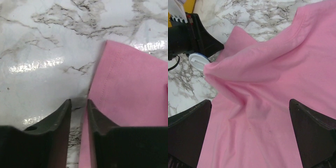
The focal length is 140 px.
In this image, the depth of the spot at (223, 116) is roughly 14.4 in.
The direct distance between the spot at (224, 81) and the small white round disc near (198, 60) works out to 2.5 in.
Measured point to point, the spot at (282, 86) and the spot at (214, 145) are 9.6 in apart.
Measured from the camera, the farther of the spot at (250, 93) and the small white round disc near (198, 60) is the spot at (250, 93).
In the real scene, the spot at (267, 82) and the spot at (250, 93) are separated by 1.9 in, point to point.
